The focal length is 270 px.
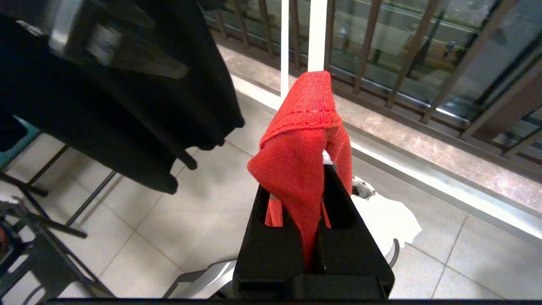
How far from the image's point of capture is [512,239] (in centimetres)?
104.3

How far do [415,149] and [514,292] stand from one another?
24.90 inches

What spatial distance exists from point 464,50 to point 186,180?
1.21 meters

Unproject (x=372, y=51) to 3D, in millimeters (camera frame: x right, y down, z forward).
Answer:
(326, -332, 892)

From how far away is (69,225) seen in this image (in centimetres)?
133.6

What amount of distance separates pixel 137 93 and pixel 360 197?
0.72m

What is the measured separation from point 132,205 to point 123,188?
0.384 feet

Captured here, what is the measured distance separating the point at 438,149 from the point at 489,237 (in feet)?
1.46

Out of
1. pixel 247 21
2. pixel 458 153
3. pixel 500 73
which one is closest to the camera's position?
pixel 500 73

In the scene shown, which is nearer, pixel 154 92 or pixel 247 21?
pixel 154 92

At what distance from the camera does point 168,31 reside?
0.52m

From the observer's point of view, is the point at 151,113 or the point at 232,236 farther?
the point at 232,236

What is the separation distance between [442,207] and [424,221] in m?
0.10

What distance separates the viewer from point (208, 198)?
1298 mm

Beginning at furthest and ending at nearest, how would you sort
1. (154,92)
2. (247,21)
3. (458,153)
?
(247,21), (458,153), (154,92)

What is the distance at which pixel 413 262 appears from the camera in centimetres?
106.7

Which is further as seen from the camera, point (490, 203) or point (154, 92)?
point (490, 203)

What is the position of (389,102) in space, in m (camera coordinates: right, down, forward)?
(0.418, -0.183, 0.979)

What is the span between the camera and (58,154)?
1.46 metres

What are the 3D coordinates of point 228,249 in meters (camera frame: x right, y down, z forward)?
(-0.196, 0.418, 1.188)

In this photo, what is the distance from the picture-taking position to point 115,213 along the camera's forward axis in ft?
4.43

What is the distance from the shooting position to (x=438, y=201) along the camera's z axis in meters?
1.14

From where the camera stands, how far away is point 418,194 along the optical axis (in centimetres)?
115.8
